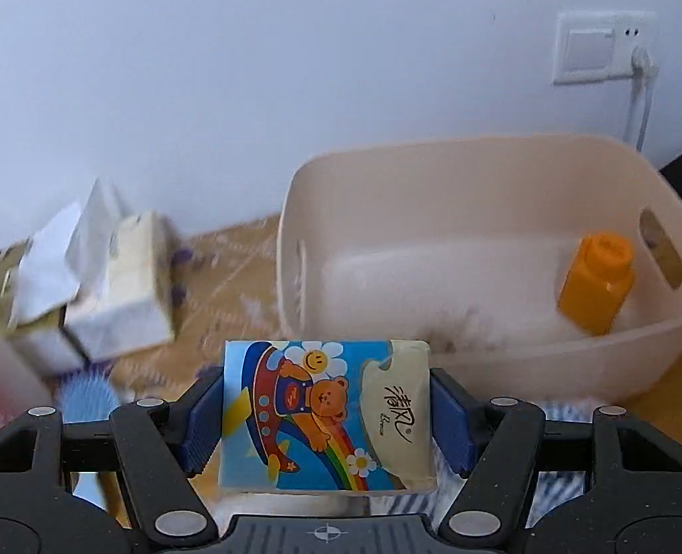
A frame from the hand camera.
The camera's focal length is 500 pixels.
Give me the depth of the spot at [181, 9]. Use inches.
approximately 13.4 in
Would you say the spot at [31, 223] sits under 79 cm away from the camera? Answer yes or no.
yes
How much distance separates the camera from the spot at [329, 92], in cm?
approximately 43.6 cm
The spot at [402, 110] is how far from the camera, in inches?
approximately 18.8 in
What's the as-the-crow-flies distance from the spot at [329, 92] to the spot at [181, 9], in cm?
approximately 15.6 cm
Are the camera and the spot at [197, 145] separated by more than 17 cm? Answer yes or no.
yes
